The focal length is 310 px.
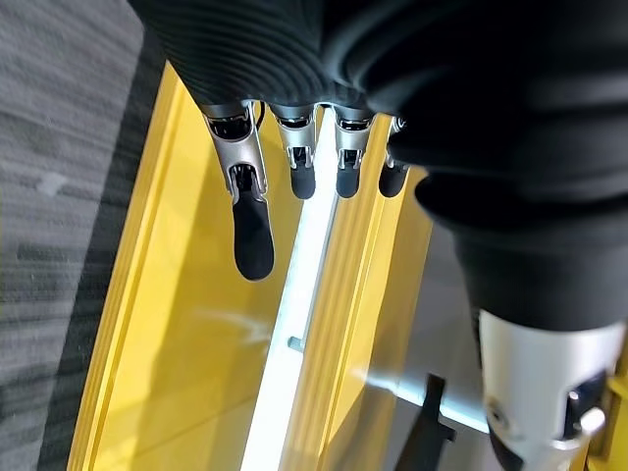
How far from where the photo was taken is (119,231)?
521 millimetres

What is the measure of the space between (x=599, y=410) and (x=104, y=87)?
24.73 inches

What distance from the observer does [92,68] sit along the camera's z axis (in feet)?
1.476

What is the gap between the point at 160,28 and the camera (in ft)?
0.222

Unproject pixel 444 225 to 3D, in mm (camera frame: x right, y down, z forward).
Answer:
(25, -6, 63)

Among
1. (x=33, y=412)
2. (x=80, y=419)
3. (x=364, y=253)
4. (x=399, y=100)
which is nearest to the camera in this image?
(x=399, y=100)

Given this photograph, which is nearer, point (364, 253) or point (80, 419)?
point (364, 253)

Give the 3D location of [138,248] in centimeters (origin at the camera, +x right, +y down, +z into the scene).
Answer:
(-23.5, -0.6, 39.9)

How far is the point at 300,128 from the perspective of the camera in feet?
0.457

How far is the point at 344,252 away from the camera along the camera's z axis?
0.890ft

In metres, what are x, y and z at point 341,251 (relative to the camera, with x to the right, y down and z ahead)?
(0.019, -0.001, 0.272)

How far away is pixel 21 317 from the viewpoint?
415 mm

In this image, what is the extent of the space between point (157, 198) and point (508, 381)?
436mm

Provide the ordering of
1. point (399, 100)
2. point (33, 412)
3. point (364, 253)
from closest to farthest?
point (399, 100) < point (364, 253) < point (33, 412)

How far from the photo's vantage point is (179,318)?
46.9cm

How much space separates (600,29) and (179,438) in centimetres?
63.5

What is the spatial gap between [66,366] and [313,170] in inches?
21.19

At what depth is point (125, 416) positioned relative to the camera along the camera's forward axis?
41.4 centimetres

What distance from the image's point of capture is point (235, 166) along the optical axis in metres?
0.115

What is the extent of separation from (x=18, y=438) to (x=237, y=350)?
330 millimetres

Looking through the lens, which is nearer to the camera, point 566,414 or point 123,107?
point 566,414

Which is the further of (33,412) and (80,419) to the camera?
(33,412)
